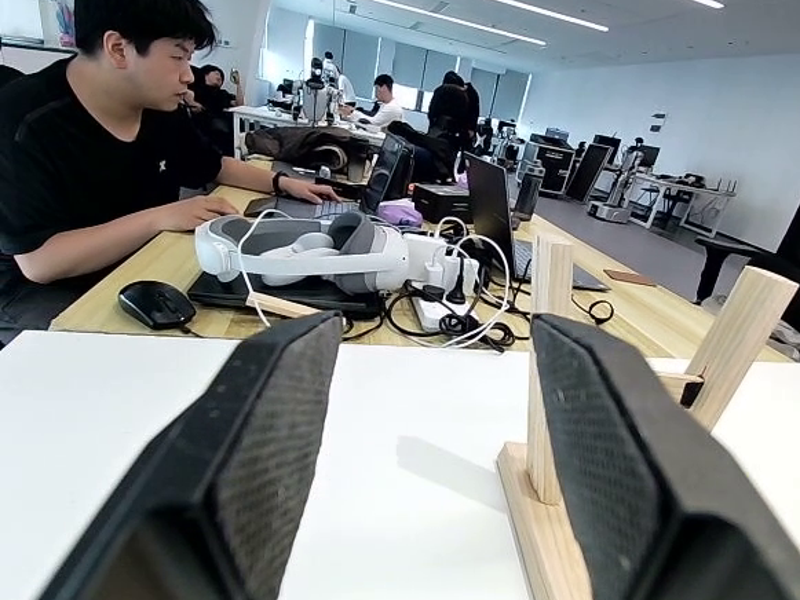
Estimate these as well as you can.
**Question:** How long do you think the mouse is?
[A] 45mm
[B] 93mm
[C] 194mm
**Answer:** B

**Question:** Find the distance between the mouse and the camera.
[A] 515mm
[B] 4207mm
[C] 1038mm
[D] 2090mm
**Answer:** A

